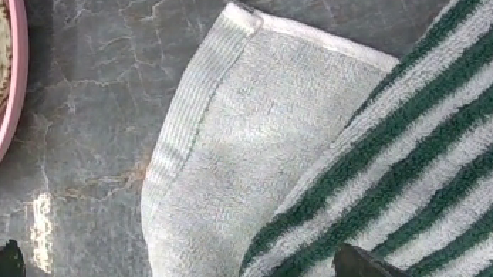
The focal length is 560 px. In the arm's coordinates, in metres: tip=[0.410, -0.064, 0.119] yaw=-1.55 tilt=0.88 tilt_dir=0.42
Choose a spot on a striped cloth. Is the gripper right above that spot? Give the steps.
Striped cloth: pixel (486, 169)
Spot straight below the gripper: (261, 224)
Gap right in the image ≈ 0.077 m
Gap up in the image ≈ 0.021 m
Image right, in the arm's axes = (cos(yaw), sin(yaw)) = (cos(-1.55), sin(-1.55)) = (0.021, -1.000)
Image up, in the arm's axes = (-sin(yaw), cos(yaw)) = (1.000, 0.021)
Move = gap right × image right + gap up × image up = 0.077 × (0.021, -1.000) + 0.021 × (1.000, 0.021) = (0.023, -0.077) m
Goal = tip + move = (0.410, -0.064) + (0.023, -0.077) = (0.433, -0.141) m
Distance to move = √(0.023² + (-0.077)²) = 0.080 m
Lined up (within 0.02 m)? 0.080 ≥ 0.02, so no
